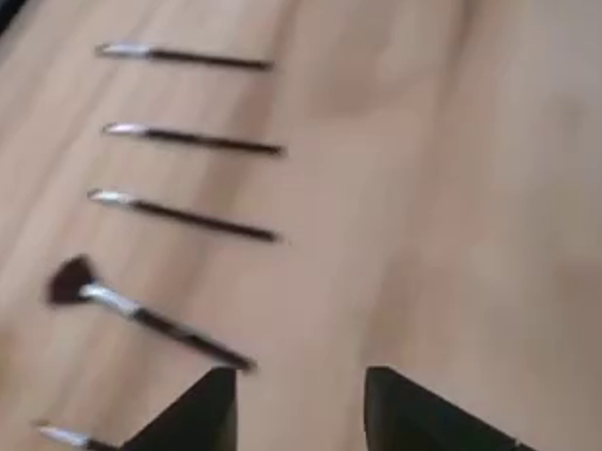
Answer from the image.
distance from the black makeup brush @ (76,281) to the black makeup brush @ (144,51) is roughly 215 mm
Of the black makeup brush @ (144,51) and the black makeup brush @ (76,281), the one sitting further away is the black makeup brush @ (144,51).
